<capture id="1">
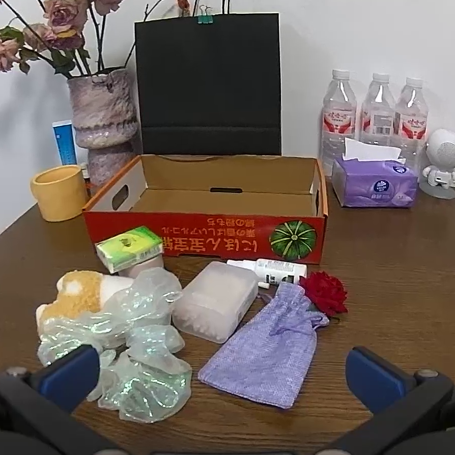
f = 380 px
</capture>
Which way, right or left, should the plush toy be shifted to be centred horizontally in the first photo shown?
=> right
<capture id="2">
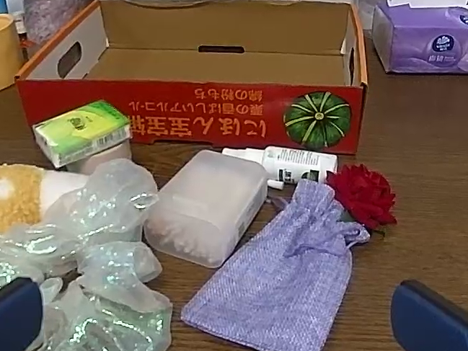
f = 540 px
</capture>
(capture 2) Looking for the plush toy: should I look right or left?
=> left
